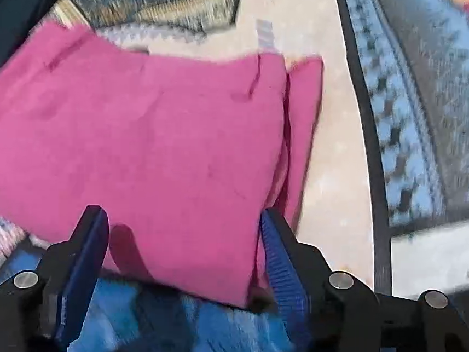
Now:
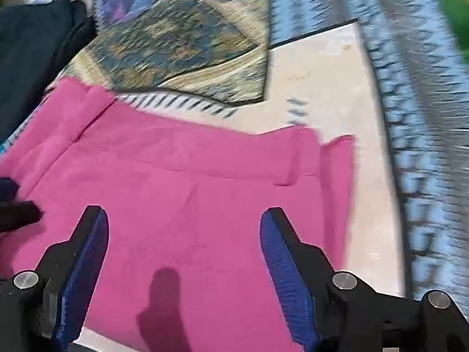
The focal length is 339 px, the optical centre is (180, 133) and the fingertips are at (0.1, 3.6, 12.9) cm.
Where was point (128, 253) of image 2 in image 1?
[99, 173]
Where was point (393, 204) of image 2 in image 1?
[359, 101]
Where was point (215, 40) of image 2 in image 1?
out of view
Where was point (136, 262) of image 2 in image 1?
[106, 181]
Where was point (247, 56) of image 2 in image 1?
out of view
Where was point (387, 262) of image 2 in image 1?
[354, 155]
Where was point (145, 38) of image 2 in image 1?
out of view
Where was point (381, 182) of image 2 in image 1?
[345, 82]
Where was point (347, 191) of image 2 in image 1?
[311, 96]
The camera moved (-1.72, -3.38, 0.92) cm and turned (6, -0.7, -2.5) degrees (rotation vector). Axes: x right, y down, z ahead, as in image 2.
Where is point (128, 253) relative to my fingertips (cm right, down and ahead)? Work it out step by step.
Same point in image 1: (99, 173)
Lens distortion: too large to triangulate
Estimated depth ≈ 17.1 cm
Right of the camera ≈ -2.7 cm
Down from the camera ≈ 6.4 cm
From the fingertips = (right, down, depth) − fingertips = (-2.7, 6.4, 17.1) − (0.1, 3.6, 12.9) = (-2.8, 2.8, 4.2) cm
Between the fingers? no
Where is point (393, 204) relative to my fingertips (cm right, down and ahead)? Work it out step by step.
Same point in image 1: (359, 101)
Lens distortion: too large to triangulate
Estimated depth ≈ 15.1 cm
Right of the camera ≈ 11.3 cm
Down from the camera ≈ 3.8 cm
From the fingertips = (right, down, depth) − fingertips = (11.3, 3.8, 15.1) − (0.1, 3.6, 12.9) = (11.2, 0.2, 2.2) cm
Between the fingers? no
